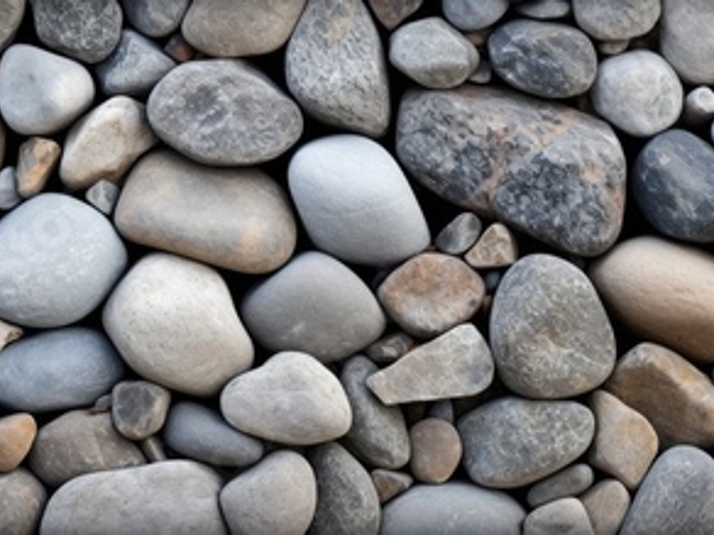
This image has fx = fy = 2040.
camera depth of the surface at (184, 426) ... 84.4 cm
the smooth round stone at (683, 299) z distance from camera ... 84.6 cm
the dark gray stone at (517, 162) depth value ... 84.4 cm
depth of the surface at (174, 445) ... 84.7 cm
